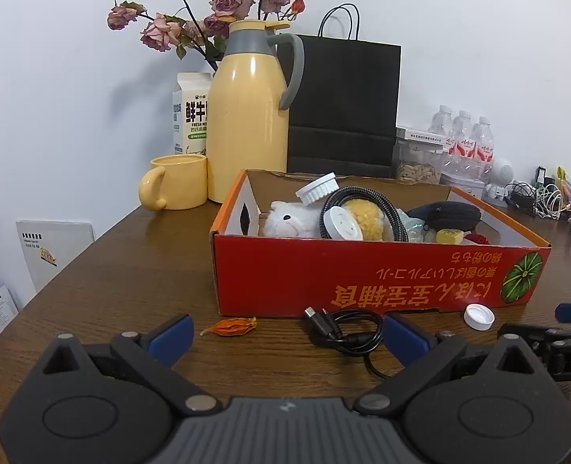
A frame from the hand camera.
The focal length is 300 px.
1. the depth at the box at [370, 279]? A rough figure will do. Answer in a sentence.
The depth of the box at [370, 279] is 0.21 m.
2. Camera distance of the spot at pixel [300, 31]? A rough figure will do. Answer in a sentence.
The distance from the camera to the spot at pixel [300, 31] is 0.58 m.
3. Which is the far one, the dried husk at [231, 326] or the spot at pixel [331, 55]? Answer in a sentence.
When the dried husk at [231, 326] and the spot at pixel [331, 55] are compared by camera distance, the farther is the spot at pixel [331, 55].
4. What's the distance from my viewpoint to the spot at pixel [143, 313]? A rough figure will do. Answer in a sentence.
The range from the camera to the spot at pixel [143, 313] is 0.22 m.
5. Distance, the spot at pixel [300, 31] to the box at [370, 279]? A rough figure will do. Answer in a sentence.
The real-world distance between the spot at pixel [300, 31] and the box at [370, 279] is approximately 0.63 m.
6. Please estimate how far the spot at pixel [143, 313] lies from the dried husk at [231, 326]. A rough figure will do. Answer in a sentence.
The actual distance between the spot at pixel [143, 313] and the dried husk at [231, 326] is close to 0.08 m.
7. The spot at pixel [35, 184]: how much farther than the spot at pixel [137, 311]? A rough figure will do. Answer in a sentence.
The front-to-back separation from the spot at pixel [137, 311] back to the spot at pixel [35, 184] is 0.51 m.
